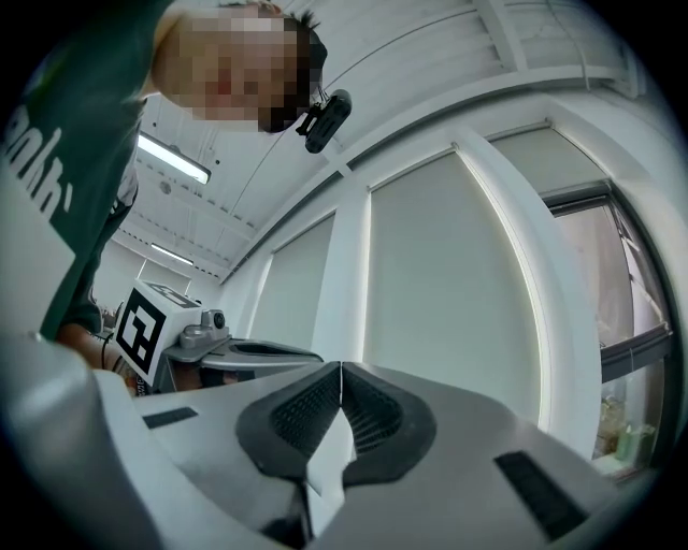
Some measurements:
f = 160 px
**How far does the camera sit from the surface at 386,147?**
107.5cm.

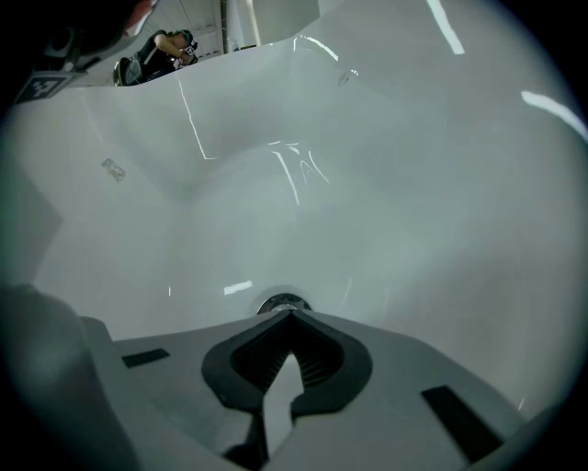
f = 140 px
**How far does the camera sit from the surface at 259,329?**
7.4cm.

